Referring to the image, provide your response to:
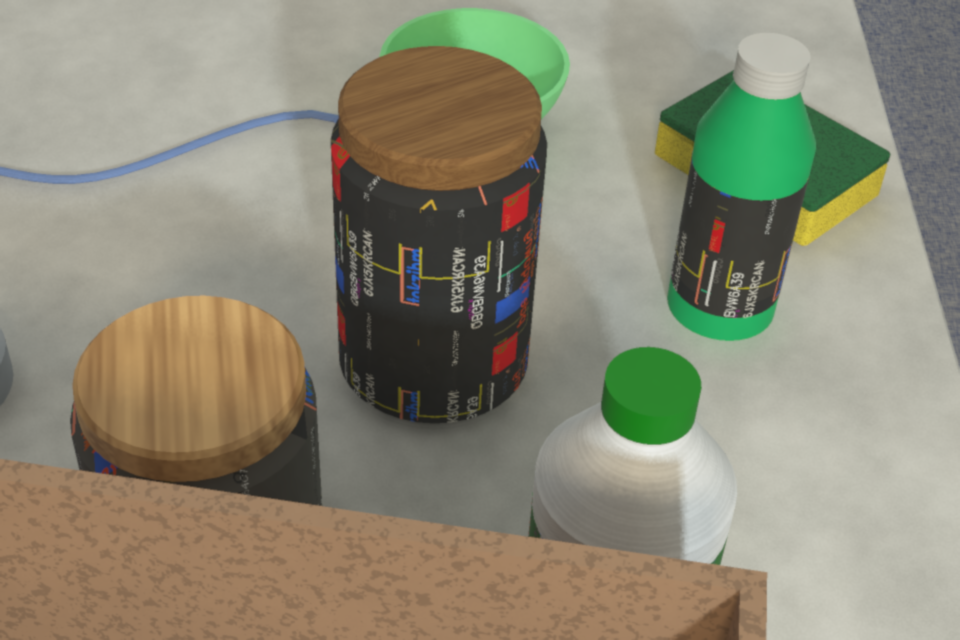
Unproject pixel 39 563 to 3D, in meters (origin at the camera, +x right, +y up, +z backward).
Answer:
(-0.125, -0.069, -0.410)

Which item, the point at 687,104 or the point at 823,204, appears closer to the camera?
the point at 823,204

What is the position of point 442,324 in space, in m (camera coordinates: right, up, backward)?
(-0.015, -0.002, -0.586)

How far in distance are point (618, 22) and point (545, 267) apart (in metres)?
0.233

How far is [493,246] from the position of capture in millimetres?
565

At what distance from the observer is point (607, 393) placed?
44.4 cm

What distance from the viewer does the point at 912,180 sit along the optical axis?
90.39 inches

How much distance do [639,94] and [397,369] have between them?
11.48 inches

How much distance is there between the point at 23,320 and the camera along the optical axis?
671 mm

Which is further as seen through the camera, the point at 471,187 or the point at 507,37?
the point at 507,37

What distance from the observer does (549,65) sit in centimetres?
79.3

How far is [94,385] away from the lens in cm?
50.9

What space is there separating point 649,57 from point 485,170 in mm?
341

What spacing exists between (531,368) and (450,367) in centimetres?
6.8

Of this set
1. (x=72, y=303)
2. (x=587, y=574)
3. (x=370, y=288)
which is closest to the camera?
(x=587, y=574)

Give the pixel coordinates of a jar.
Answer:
(436,230)

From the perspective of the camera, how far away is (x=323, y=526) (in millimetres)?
379

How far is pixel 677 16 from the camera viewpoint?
886mm
